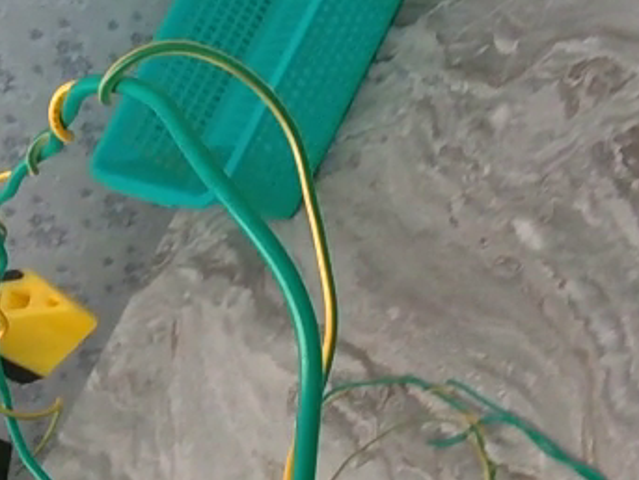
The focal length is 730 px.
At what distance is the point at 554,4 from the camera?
22.97 inches

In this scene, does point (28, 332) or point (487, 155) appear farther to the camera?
point (487, 155)

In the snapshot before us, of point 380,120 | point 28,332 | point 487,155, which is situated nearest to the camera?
point 28,332

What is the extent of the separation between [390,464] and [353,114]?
1.096ft

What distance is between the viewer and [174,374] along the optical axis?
68.9 centimetres

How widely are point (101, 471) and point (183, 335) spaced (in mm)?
159

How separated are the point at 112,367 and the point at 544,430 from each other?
489 millimetres

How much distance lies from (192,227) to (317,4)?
283 millimetres

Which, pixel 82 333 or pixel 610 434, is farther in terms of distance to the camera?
pixel 610 434

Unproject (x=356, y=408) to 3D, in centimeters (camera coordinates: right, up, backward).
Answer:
(2.7, -12.4, -52.8)

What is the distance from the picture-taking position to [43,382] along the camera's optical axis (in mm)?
825

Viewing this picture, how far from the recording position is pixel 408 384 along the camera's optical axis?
508 millimetres

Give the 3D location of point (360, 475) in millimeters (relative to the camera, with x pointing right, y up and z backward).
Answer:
(29, -165, -500)

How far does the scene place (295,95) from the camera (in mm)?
621

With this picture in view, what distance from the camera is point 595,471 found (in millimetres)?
400

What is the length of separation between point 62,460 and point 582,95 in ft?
2.007

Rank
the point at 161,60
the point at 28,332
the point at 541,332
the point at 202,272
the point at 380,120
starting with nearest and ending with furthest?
the point at 28,332 < the point at 541,332 < the point at 380,120 < the point at 202,272 < the point at 161,60

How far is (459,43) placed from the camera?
2.084 ft

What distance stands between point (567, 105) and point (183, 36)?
43.9cm

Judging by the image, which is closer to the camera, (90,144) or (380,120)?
(380,120)

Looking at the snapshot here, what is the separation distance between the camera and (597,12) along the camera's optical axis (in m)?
0.552

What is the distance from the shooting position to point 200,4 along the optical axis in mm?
803

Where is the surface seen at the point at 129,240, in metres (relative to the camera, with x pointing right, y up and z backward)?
(-0.227, -0.002, -0.862)
